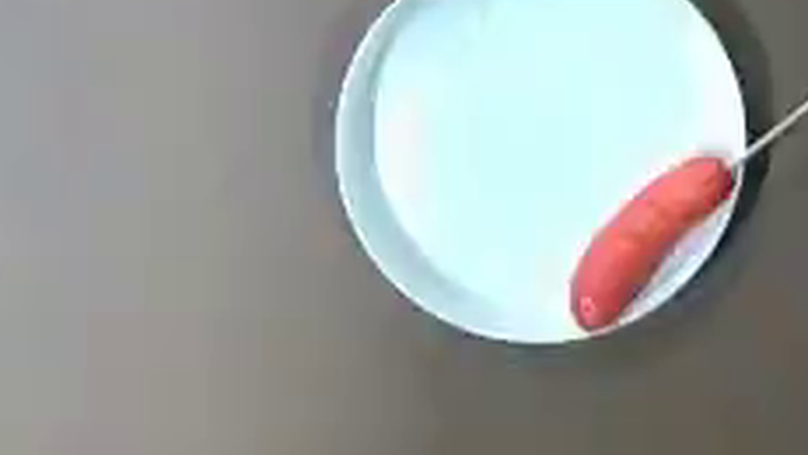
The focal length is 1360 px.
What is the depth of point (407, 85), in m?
0.613
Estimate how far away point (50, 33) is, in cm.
60.8
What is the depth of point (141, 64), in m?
0.612
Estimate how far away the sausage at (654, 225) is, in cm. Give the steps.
True size: about 9.7 cm
Opposite edges: (573, 314), (719, 154)
Apparent size = sqrt((719 - 573)^2 + (314 - 154)^2) = 217 px
Depth = focal length * true size / apparent size = 1360 * 9.7 / 217 = 60.8 cm
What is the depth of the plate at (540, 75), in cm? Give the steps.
True size: about 13.9 cm
Opposite edges: (384, 11), (617, 205)
Apparent size = sqrt((617 - 384)^2 + (205 - 11)^2) = 303 px
Depth = focal length * true size / apparent size = 1360 * 13.9 / 303 = 62.4 cm
